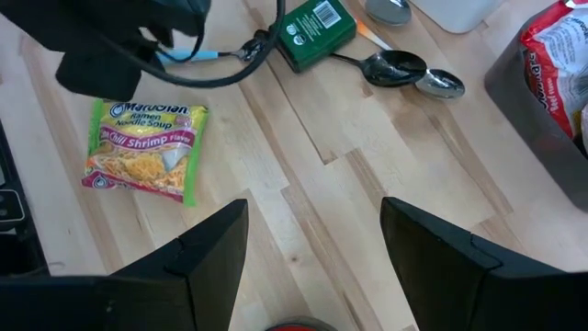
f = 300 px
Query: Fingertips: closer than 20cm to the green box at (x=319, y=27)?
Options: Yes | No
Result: No
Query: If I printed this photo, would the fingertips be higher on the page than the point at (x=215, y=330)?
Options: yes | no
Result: yes
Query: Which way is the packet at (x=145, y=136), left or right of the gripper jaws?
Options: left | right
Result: left
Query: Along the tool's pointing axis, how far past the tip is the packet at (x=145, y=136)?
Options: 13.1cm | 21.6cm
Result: 21.6cm
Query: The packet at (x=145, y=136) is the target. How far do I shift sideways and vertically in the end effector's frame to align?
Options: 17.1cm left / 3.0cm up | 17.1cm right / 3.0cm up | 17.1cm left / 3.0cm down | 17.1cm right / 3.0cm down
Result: 17.1cm left / 3.0cm down
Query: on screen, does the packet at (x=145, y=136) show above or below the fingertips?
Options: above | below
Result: above
